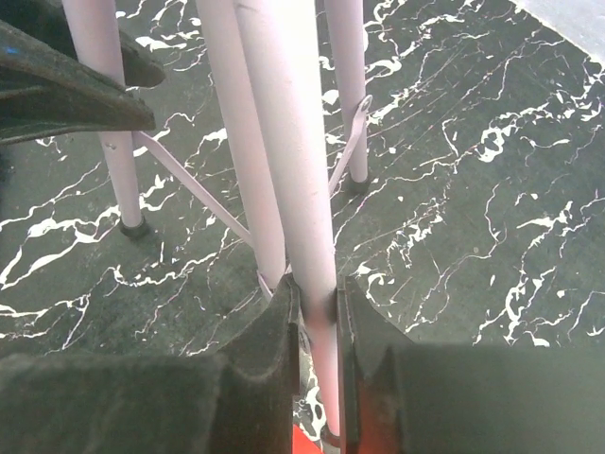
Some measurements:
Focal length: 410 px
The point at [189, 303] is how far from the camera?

about 31.7 centimeters

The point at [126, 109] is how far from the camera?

about 14.9 centimeters

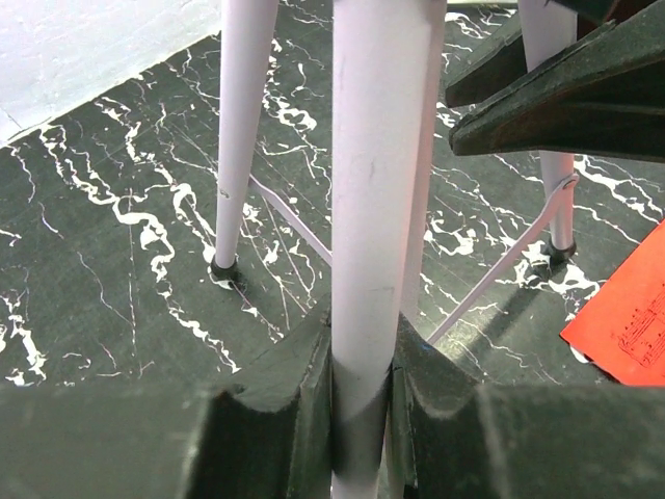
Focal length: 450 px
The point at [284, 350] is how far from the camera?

about 9.8 centimeters

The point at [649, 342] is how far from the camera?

about 28.4 centimeters

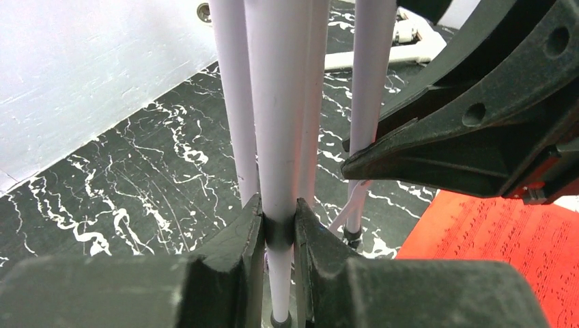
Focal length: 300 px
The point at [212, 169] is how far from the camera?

about 42.1 centimeters

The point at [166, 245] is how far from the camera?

about 35.4 centimeters

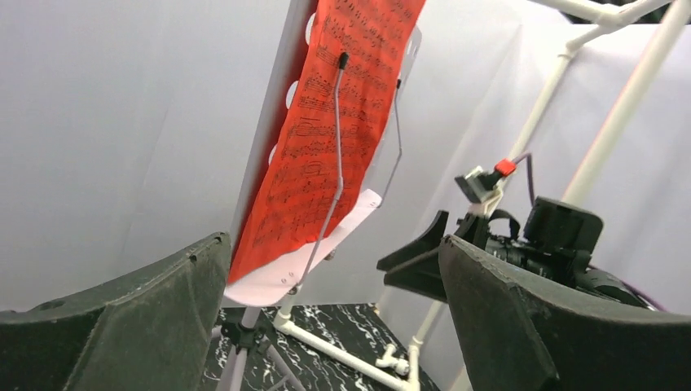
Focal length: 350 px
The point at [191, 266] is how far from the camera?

about 11.1 centimeters

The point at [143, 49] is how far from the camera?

about 58.5 centimeters

